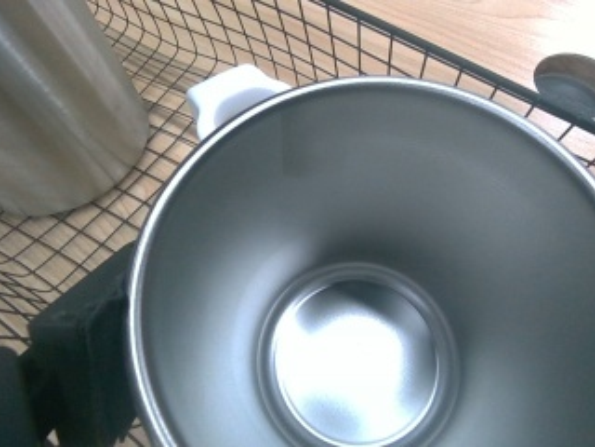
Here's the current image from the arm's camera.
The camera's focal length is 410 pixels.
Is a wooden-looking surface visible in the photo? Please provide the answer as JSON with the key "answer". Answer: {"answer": "yes"}
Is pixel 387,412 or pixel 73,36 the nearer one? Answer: pixel 387,412
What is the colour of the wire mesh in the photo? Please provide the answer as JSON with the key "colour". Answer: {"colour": "black"}
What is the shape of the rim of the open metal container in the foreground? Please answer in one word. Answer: Circular
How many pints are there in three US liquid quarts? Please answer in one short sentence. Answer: There are six US liquid pints in three US liquid quarts.
